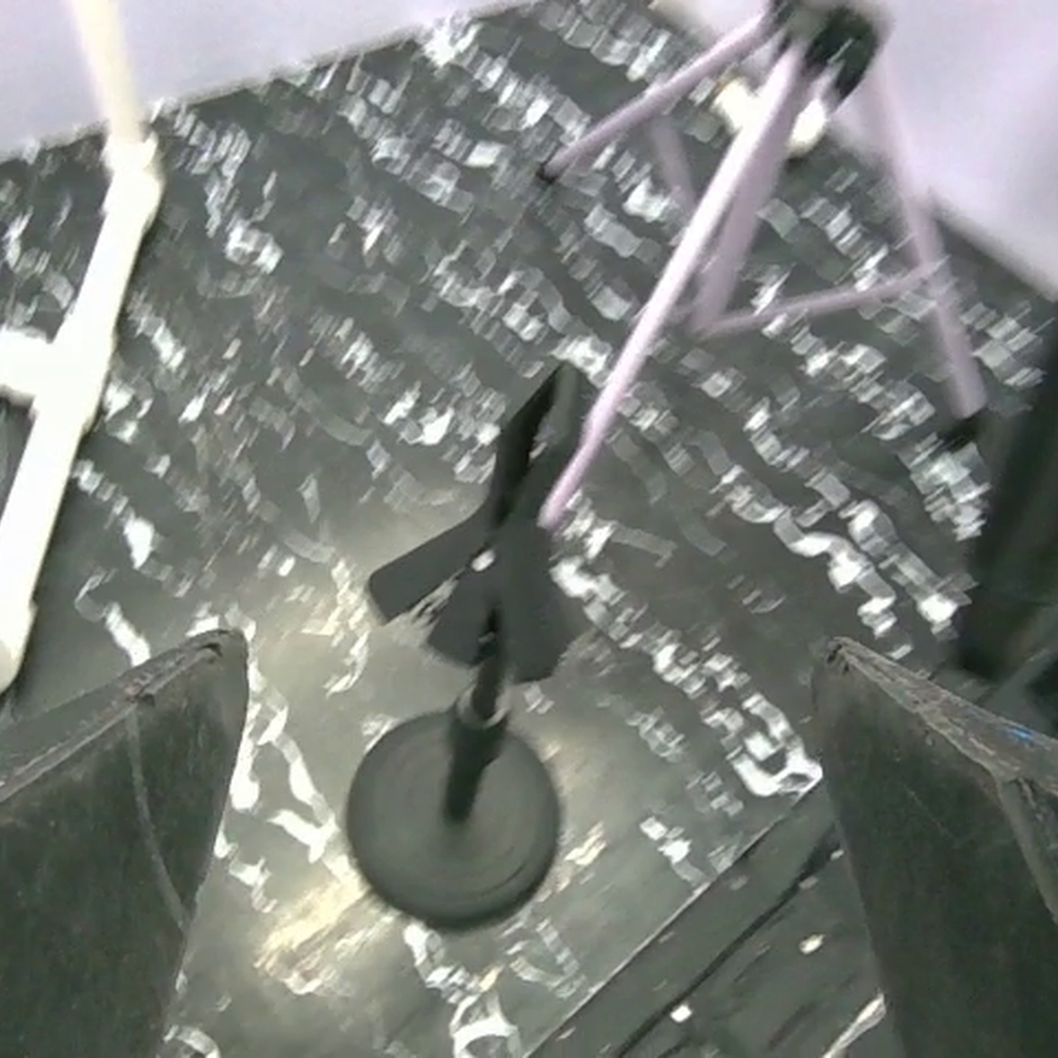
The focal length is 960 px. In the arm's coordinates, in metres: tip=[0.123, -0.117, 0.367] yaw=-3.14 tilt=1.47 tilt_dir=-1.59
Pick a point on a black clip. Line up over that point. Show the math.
Black clip: at (477, 574)
Spot straight below the gripper: (403, 998)
Gap right in the picture: about -0.002 m
Gap up in the picture: about 0.053 m
Picture right, in the arm's axes = (cos(yaw), sin(yaw)) = (cos(-3.14), sin(-3.14)) = (-1.000, -0.002)
Picture up, in the arm's axes = (-sin(yaw), cos(yaw)) = (0.002, -1.000)
Move = gap right * picture right + gap up * picture up = -0.002 * (-1.000, -0.002) + 0.053 * (0.002, -1.000) = (0.002, -0.053) m
Target = tip + move = (0.123, -0.117) + (0.002, -0.053) = (0.125, -0.170) m
Length of the move = sqrt(0.002^2 + (-0.053)^2) = 0.053 m
Lined up before the move (within 0.02 m)? 0.053 >= 0.02, so no
